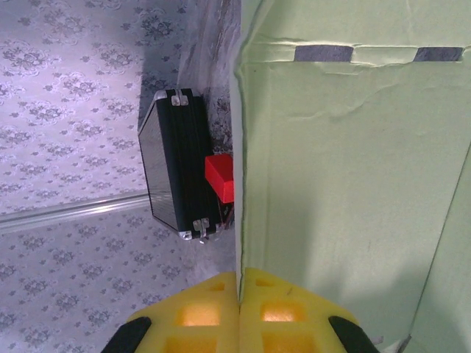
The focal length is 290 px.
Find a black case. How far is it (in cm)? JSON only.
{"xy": [174, 132], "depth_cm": 38.1}
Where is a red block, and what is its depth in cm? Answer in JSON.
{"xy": [218, 165], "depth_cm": 33.0}
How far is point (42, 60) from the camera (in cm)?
43.9
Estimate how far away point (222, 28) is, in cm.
31.5
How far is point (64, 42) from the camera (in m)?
0.43
